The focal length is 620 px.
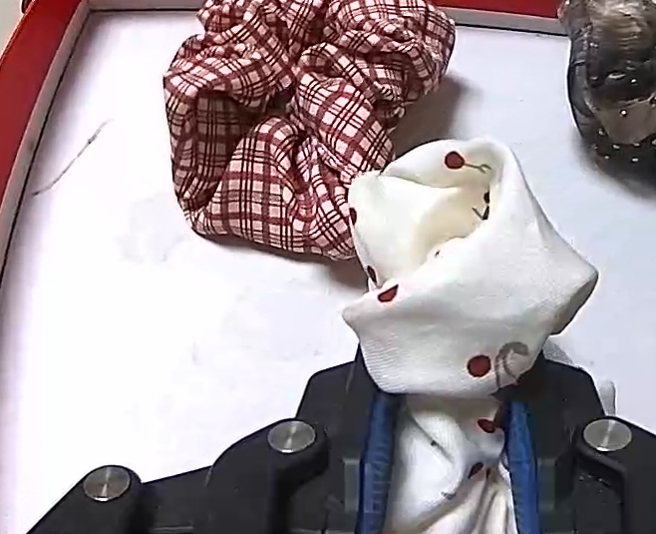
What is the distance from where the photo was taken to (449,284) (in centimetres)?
8.1

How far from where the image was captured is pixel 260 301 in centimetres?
15.1

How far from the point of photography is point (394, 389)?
8.8 cm

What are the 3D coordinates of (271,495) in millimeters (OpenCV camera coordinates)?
(-8, 28, 72)

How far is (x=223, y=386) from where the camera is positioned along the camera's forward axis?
14.1 centimetres

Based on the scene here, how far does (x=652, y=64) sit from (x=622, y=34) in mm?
12

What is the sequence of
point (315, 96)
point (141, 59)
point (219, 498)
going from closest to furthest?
point (219, 498)
point (315, 96)
point (141, 59)

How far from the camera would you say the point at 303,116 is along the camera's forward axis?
5.34 inches

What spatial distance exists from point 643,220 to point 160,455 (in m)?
0.147

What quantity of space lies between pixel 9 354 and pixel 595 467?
0.132 metres

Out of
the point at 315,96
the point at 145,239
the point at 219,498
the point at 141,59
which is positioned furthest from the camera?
the point at 141,59

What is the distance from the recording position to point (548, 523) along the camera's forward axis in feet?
0.218

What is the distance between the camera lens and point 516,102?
18.3 cm

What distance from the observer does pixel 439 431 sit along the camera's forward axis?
89 millimetres

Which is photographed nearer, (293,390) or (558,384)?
(558,384)

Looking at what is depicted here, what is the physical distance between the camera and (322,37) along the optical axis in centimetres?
15.1

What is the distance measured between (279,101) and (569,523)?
10.9 cm

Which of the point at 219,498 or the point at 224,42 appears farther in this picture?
the point at 224,42

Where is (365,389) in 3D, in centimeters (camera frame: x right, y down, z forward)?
(0.5, 1.8, 9.0)

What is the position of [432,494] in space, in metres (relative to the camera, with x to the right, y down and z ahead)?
(0.015, 0.036, 0.090)

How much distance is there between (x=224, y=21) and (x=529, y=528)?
0.442ft

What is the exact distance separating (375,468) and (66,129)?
14.0 centimetres

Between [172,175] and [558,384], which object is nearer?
[558,384]
